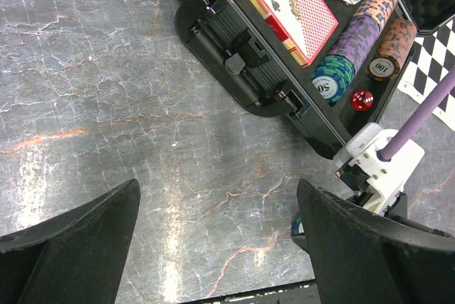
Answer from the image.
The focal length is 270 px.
L/R of the red die @ <363, 97> w.r.t. gripper	Right.
remaining end effector advance to the red die @ <363, 97>	16.7 centimeters.
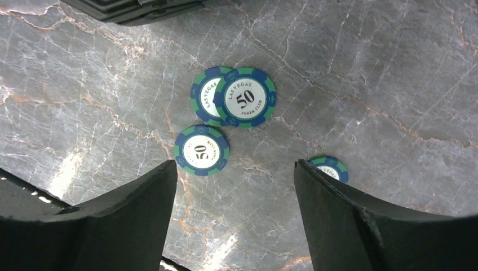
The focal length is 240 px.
L/R of the chip @ <201, 145> w.r.t. gripper	Left.
remaining end effector advance to the chip @ <201, 145>	2.3 centimeters.
